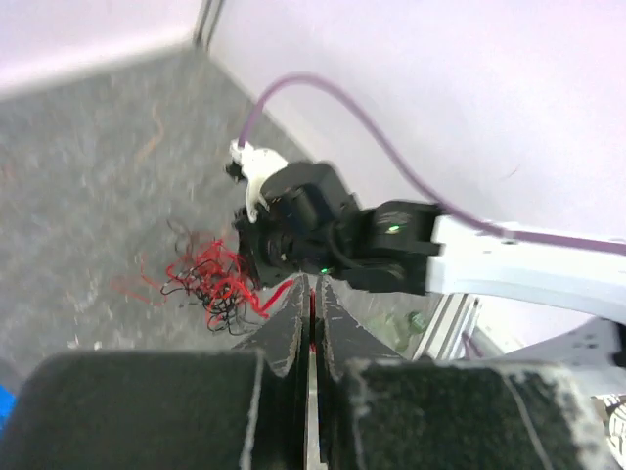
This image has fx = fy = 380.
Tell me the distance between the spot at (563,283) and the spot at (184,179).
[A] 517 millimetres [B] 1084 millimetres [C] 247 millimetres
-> A
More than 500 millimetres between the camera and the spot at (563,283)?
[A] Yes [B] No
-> B
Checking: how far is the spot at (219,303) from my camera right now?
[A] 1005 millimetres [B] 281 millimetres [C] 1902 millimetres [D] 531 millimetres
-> D
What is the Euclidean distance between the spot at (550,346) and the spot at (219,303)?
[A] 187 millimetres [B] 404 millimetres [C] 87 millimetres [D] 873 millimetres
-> B
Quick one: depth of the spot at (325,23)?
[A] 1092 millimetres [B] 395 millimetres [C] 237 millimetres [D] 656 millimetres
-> D
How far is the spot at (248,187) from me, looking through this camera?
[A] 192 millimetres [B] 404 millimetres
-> B
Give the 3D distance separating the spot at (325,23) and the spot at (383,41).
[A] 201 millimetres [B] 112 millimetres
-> B
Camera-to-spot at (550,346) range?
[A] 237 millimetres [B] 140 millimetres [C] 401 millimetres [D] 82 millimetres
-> C
